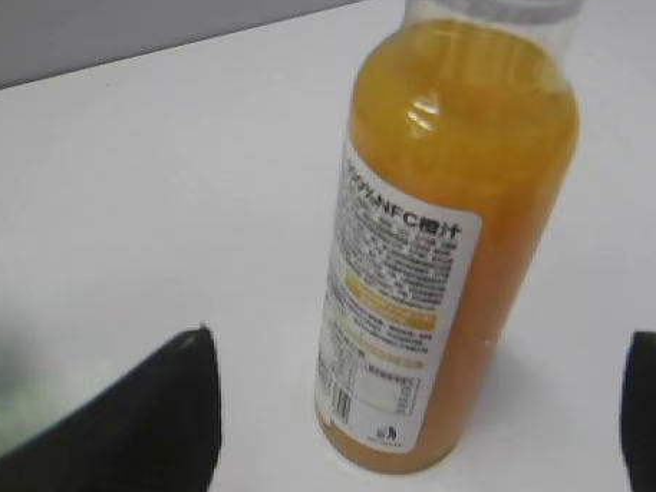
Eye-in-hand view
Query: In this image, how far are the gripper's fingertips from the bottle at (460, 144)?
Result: 1.9 in
